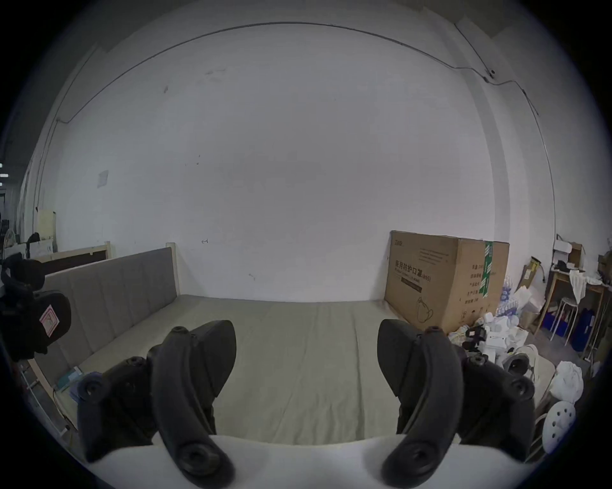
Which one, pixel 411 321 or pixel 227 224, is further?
pixel 227 224

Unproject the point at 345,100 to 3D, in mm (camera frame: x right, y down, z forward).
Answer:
(285, -1040, 1013)

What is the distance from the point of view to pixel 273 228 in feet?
3.63

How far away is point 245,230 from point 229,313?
20.18 inches

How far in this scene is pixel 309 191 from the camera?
1090mm

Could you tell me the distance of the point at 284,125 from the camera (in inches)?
40.43

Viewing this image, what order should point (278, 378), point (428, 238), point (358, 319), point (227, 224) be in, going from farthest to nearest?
point (227, 224) > point (358, 319) > point (428, 238) > point (278, 378)

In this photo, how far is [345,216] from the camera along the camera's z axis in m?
1.12

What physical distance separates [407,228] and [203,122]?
5.470 ft

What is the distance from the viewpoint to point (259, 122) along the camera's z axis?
1016 mm

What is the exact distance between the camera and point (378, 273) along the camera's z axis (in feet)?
3.86

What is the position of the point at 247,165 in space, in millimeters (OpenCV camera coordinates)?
(-372, -507, 1051)

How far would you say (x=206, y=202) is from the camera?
41.89 inches

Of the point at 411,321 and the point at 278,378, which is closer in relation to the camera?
the point at 278,378

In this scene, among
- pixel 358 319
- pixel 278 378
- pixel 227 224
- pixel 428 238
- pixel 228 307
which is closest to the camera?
pixel 278 378

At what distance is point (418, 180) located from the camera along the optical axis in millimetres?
1103

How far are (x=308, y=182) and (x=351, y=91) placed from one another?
2.710ft

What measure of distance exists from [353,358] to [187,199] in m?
1.33

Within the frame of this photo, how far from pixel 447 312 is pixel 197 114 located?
1.96 meters

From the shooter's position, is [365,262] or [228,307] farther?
[365,262]

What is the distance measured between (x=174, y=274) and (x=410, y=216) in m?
1.71

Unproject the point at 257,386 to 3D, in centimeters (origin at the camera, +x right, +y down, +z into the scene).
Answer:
(-15.3, 44.8, 44.5)

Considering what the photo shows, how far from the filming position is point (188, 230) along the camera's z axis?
107.8 centimetres
